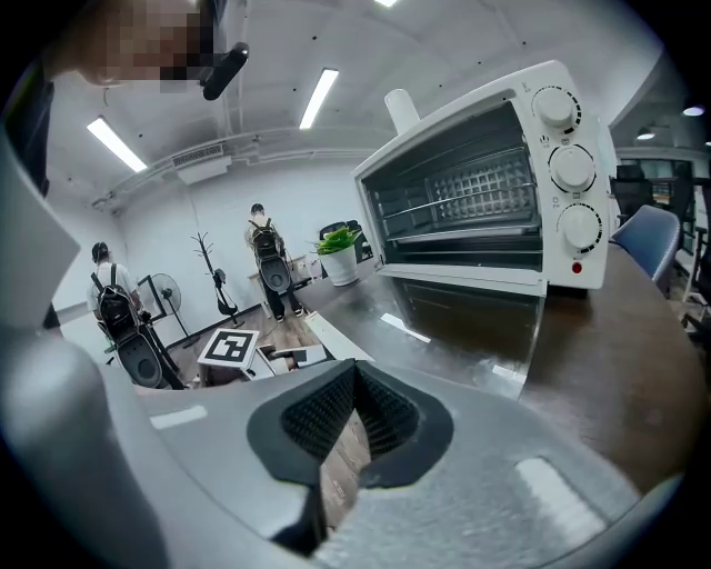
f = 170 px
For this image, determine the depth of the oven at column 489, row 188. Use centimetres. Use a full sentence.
The distance between the camera and the oven at column 489, row 188 comes out to 31.3 cm.

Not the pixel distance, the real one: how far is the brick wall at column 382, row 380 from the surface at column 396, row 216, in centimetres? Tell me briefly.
The camera can't see the brick wall from here.

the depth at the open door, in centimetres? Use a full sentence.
The open door lies at roughly 17.4 cm from the camera.

